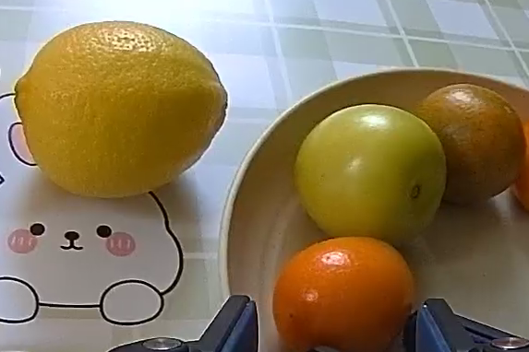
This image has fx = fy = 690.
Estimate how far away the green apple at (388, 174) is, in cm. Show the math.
Physical span ≈ 4.6 cm
Edges: (294, 163), (445, 181)
Span in the image = √((445 − 294)² + (181 − 163)²) = 152 px
Depth = focal length × physical span / span in the image = 690 × 4.6 / 152 = 20.9 cm
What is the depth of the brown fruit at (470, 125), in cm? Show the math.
Physical span ≈ 4.1 cm
Edges: (456, 83), (494, 195)
Span in the image = √((494 − 456)² + (195 − 83)²) = 118 px
Depth = focal length × physical span / span in the image = 690 × 4.1 / 118 = 24.0 cm
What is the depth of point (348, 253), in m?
0.178
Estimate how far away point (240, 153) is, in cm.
24.4
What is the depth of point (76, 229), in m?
0.202
